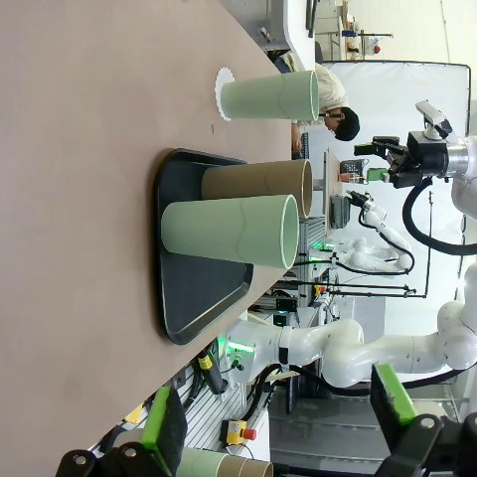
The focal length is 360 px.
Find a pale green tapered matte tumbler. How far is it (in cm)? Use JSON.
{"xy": [253, 231], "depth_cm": 37.0}
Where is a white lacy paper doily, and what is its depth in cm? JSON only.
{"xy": [225, 77], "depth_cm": 57.3}
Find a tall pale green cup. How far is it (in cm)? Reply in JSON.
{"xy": [280, 96], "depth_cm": 53.5}
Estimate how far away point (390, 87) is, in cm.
308.1
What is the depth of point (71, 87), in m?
0.25
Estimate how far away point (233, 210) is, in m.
0.38
